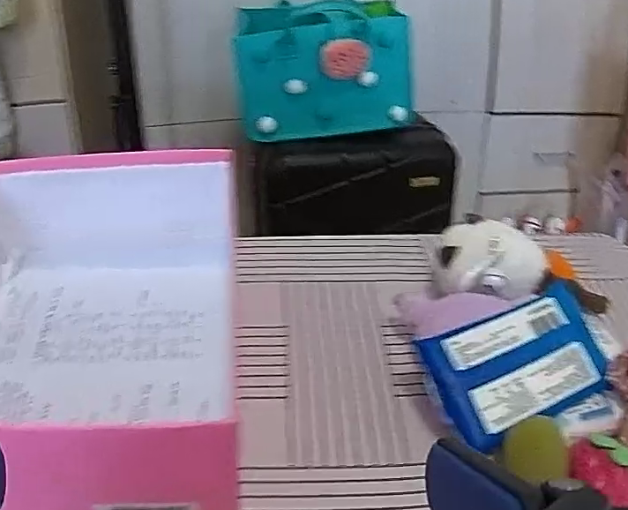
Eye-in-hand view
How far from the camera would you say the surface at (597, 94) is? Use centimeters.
134.5 centimeters.
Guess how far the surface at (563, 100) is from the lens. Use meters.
1.346 meters.
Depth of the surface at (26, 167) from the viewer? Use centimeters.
49.0 centimeters.
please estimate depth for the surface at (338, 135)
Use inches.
44.6 inches.
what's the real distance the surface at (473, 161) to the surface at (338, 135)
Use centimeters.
40.5 centimeters.
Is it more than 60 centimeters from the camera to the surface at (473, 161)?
Yes.
